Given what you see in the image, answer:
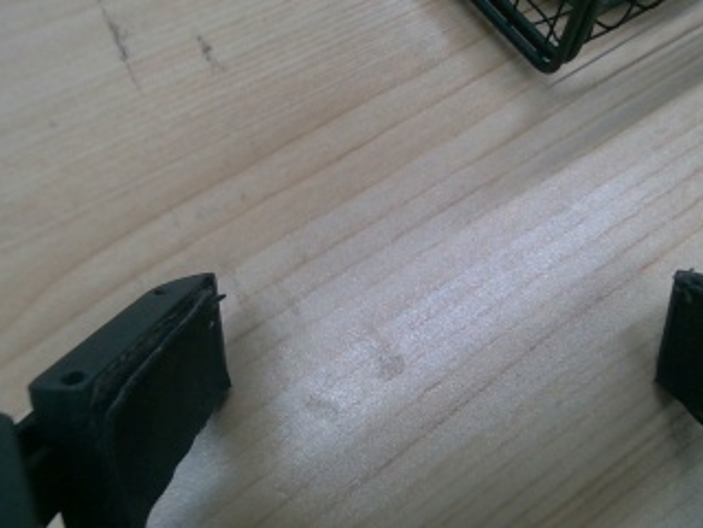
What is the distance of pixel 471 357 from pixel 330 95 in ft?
0.251

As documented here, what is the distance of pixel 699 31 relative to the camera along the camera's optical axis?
4.84 inches

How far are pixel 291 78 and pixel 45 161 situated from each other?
6.6cm

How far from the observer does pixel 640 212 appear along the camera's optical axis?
106 millimetres

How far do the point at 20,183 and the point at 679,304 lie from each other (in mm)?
149

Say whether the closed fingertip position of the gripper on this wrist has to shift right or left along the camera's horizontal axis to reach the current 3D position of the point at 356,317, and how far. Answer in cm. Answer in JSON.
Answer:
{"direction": "left", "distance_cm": 1.7}

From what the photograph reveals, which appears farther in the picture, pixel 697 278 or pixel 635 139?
pixel 635 139

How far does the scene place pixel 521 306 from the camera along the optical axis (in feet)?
0.330

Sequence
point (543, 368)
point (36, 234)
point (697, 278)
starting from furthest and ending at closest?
1. point (36, 234)
2. point (543, 368)
3. point (697, 278)

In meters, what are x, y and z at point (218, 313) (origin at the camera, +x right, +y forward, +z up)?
(-0.023, 0.087, -0.009)

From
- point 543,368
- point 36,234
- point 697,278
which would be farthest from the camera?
point 36,234

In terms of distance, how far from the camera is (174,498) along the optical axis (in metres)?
0.095

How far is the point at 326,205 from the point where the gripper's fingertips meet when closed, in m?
0.033

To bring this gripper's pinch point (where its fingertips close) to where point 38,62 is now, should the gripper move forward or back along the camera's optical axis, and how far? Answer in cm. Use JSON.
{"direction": "forward", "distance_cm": 2.9}

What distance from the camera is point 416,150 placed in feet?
0.387

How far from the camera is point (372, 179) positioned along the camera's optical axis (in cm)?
11.6

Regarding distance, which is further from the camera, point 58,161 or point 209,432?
point 58,161

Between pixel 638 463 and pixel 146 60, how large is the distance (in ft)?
0.511

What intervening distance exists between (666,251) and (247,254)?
0.312ft

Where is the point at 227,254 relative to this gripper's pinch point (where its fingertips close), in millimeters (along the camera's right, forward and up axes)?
(-47, 1, 10)

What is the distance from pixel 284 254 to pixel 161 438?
0.051 meters

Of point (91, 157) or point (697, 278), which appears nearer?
point (697, 278)

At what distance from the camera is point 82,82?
13.7 cm

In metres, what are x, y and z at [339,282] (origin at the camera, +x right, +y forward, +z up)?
(-0.002, 0.107, -0.004)

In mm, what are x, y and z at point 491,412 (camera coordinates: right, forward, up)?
(28, 94, -30)

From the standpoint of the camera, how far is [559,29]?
127mm

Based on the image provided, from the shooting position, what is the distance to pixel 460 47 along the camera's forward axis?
0.423 feet
